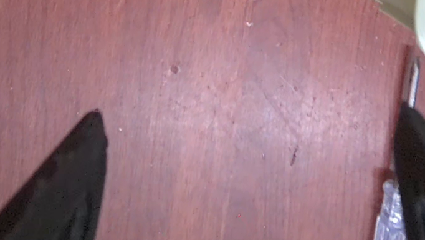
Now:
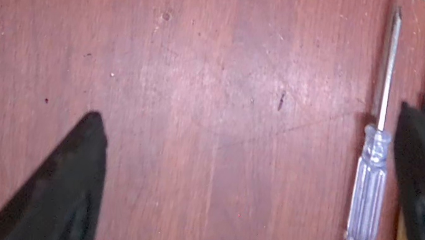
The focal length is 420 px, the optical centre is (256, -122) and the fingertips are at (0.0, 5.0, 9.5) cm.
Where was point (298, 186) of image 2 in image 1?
out of view
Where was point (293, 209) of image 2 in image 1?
out of view
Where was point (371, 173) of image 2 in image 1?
[390, 234]
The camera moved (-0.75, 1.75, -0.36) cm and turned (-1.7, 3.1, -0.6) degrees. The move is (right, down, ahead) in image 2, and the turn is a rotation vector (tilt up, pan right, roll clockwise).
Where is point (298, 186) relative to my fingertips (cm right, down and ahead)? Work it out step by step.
Match in image 1: out of view, so can't triangulate
Depth by eye ≈ 24.5 cm
Right of the camera ≈ 2.4 cm
Down from the camera ≈ 16.8 cm
From the fingertips = (right, down, depth) - fingertips = (2.4, 16.8, 24.5) - (0.0, 5.0, 9.5) = (2.4, 11.8, 15.0) cm
If I closed now, would that point be between the fingertips? no
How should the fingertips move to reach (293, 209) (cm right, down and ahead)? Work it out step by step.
Match in image 1: out of view, so can't triangulate
Depth by eye ≈ 24.4 cm
Right of the camera ≈ 2.2 cm
Down from the camera ≈ 17.9 cm
From the fingertips = (right, down, depth) - fingertips = (2.2, 17.9, 24.4) - (0.0, 5.0, 9.5) = (2.2, 12.9, 14.9) cm
If I closed now, would that point be between the fingertips? no
